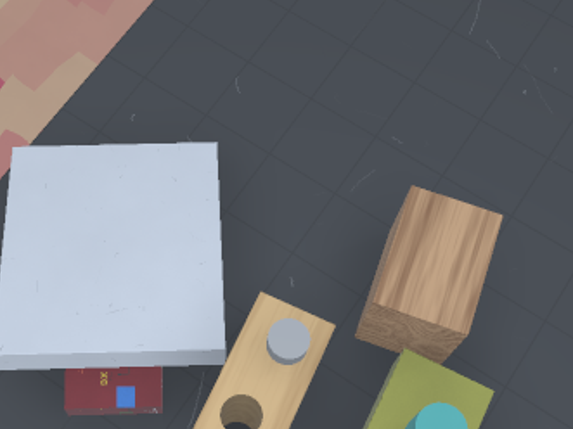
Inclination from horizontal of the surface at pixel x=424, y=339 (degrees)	90 degrees
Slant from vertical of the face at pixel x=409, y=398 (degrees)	90 degrees
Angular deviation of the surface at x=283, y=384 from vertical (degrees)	90 degrees
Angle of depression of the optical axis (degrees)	65 degrees
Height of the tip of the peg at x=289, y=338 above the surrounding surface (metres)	0.010 m
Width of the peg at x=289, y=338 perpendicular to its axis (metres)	0.019 m
